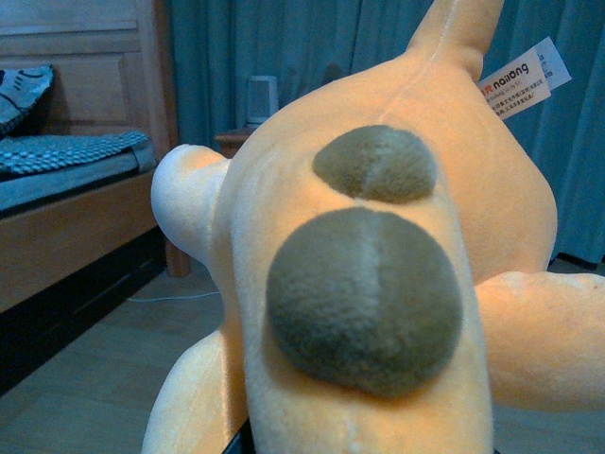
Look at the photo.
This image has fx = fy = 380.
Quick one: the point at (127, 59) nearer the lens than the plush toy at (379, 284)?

no

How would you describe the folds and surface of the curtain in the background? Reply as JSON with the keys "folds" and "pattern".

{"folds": "vertical", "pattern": "plain"}

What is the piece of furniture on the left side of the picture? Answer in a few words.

A wooden bed

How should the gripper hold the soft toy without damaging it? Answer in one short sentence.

Squeeze its soft body gently but firmly, and avoid pulling on the tag.

